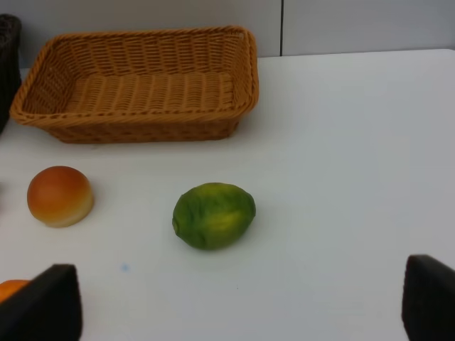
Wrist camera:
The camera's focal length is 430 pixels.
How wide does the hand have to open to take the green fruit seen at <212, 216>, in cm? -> 8.1 cm.
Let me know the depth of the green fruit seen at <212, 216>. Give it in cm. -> 39.8 cm.
